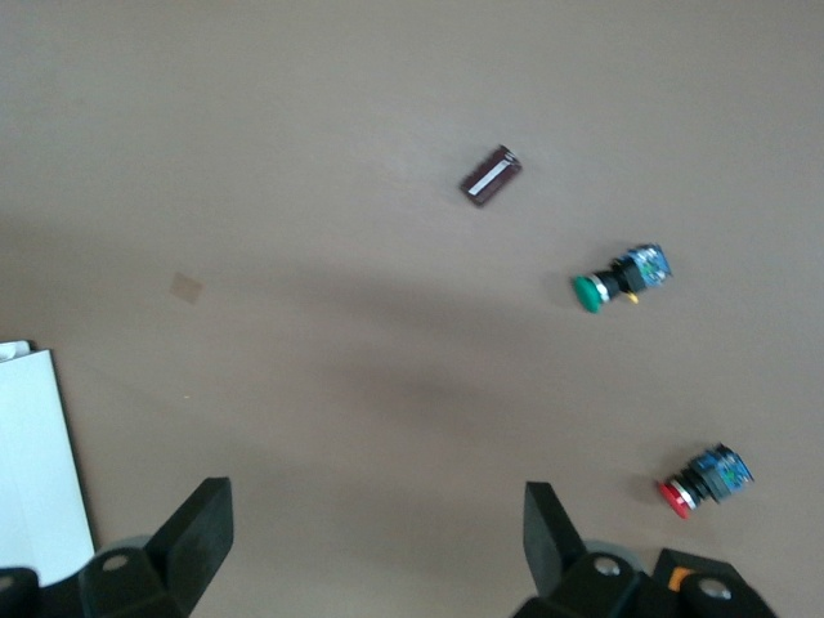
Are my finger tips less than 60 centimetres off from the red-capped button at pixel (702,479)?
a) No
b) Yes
b
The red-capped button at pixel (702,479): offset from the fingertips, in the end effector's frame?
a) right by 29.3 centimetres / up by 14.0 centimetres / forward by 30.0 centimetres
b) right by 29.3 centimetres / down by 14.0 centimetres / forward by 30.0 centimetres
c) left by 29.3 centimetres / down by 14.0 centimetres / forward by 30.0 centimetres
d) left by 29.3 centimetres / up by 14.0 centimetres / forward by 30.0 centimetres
b
